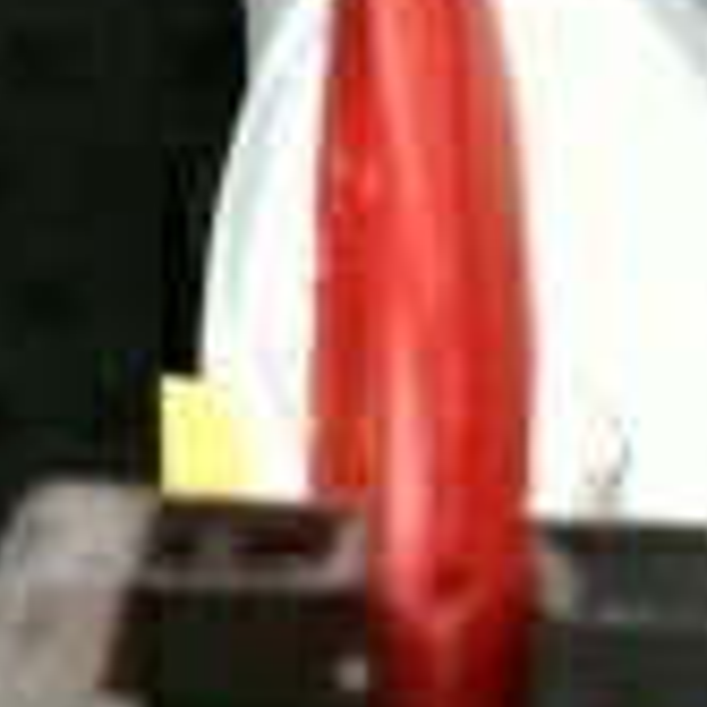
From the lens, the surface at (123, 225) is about 67.3 cm away.
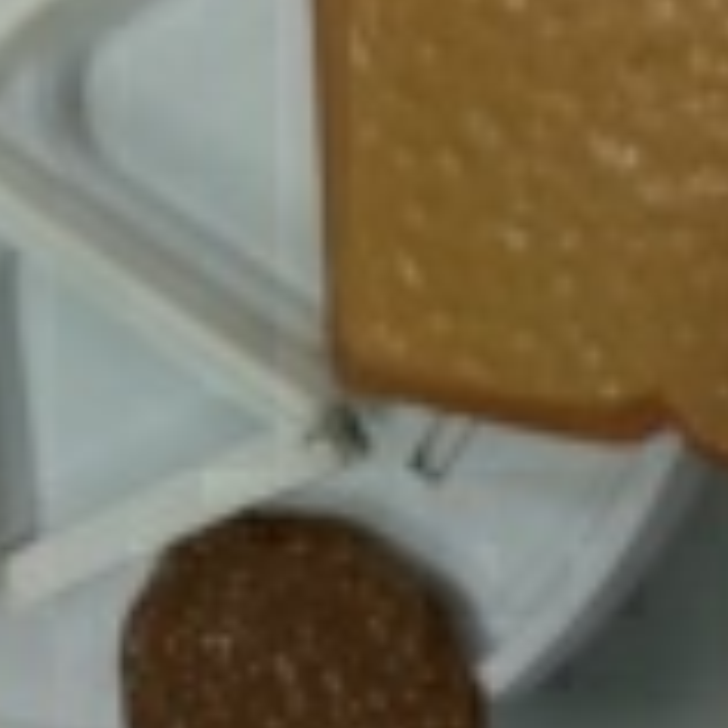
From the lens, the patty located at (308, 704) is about 23.4 cm away.
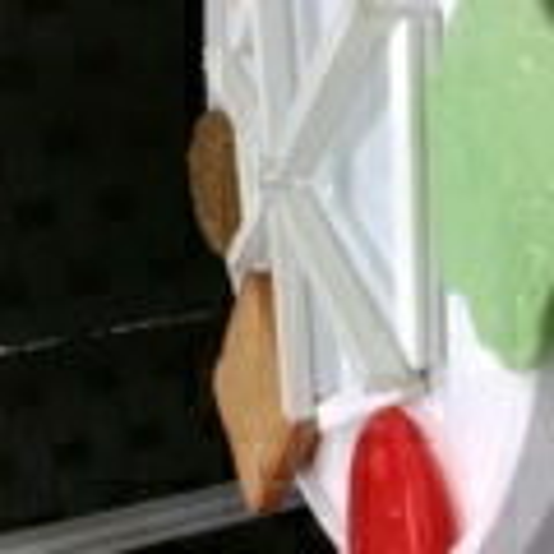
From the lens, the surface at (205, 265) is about 70.8 cm away.
